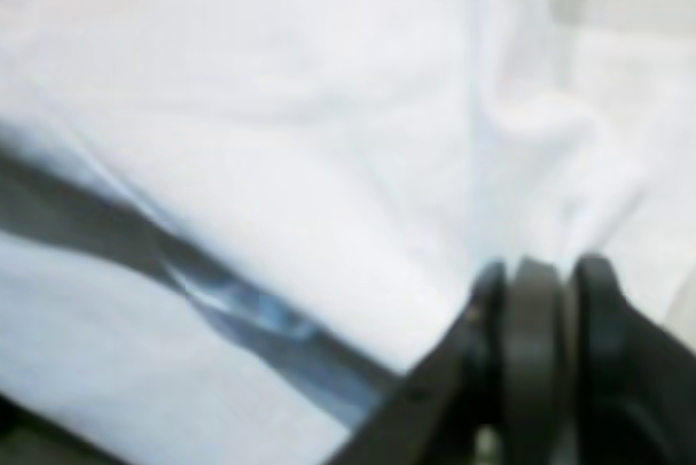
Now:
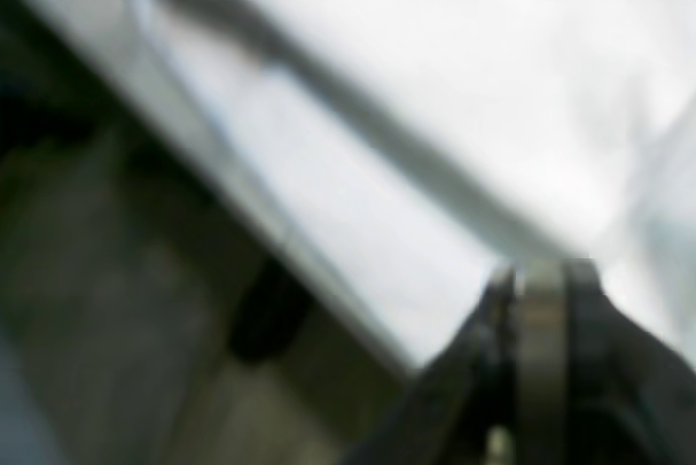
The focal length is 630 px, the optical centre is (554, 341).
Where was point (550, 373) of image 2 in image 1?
moved
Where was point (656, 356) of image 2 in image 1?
on the gripper
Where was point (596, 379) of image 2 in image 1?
on the gripper
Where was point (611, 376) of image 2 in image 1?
on the gripper
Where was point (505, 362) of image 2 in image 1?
on the gripper
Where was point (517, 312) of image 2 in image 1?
on the gripper
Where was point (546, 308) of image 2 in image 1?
on the gripper
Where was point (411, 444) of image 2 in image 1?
on the gripper
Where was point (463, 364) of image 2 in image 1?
on the gripper
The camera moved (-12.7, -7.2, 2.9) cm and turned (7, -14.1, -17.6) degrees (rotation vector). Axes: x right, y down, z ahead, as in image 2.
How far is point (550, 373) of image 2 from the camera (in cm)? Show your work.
Same point in image 1: it moved, so can't triangulate
Estimated depth ≈ 9.1 cm
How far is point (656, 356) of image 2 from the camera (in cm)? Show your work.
Same point in image 1: it moves with the camera, so can't triangulate
Estimated depth ≈ 9.0 cm
